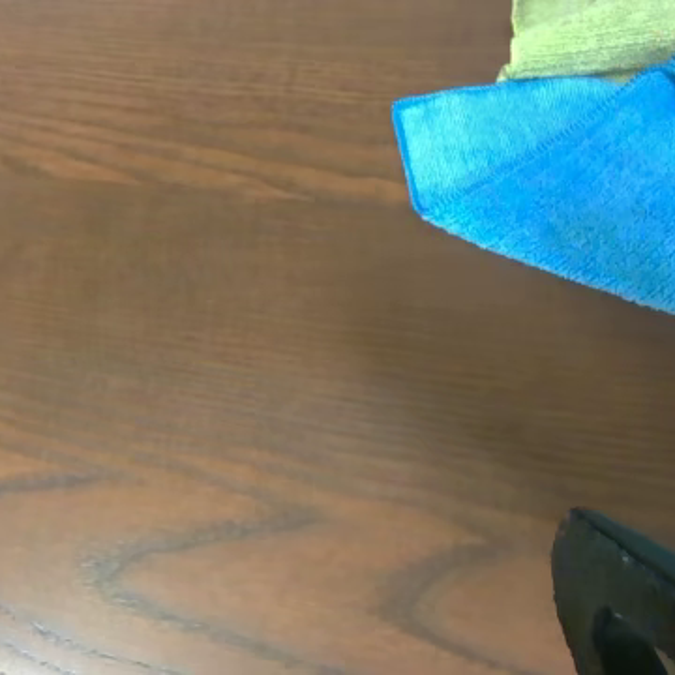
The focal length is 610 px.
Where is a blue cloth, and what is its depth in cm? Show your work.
Position in the image: (657, 186)
Opposite edges: (601, 287), (660, 64)
Apparent span = √((660 - 601)² + (287 - 64)²) = 231 px
Real span ≈ 12.8 cm
Depth = focal length × real span / apparent span = 610 × 12.8 / 231 = 33.8 cm
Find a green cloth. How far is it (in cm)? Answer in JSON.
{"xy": [578, 36], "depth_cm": 34.3}
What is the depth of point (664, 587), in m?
0.070
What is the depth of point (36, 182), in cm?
39.0
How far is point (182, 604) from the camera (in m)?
0.284
